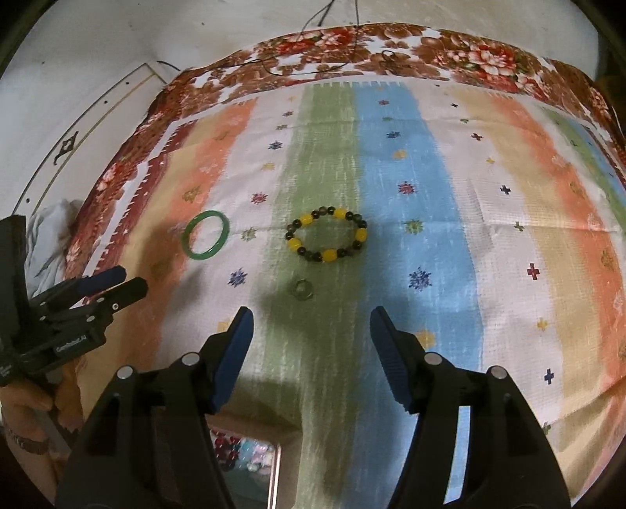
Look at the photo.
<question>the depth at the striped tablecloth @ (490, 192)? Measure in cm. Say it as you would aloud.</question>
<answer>Twenty-four centimetres.</answer>
